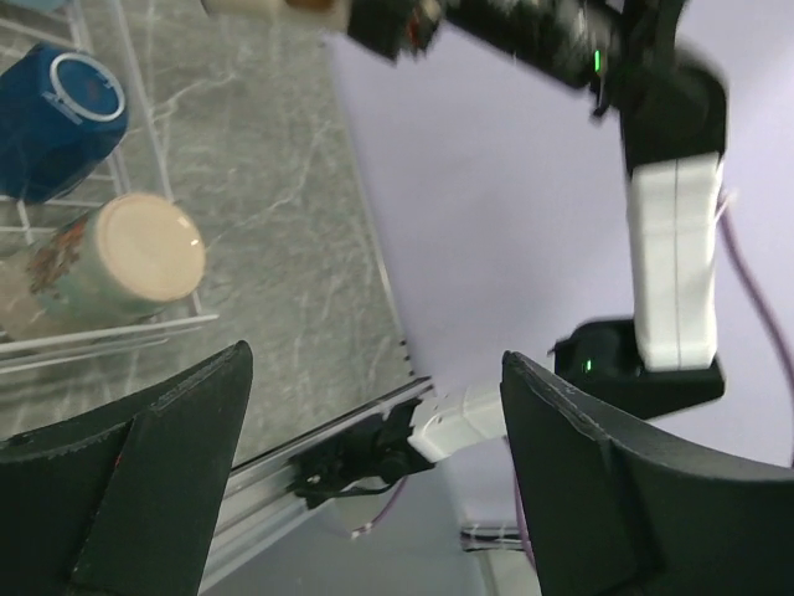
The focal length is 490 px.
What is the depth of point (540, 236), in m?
0.805
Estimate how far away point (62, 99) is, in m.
0.314
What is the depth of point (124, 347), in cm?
40.5
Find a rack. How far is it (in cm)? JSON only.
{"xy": [65, 27], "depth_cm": 49.6}
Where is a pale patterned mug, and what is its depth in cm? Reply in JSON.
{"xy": [130, 257], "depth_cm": 29.6}
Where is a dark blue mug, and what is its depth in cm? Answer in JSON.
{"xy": [65, 118], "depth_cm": 31.7}
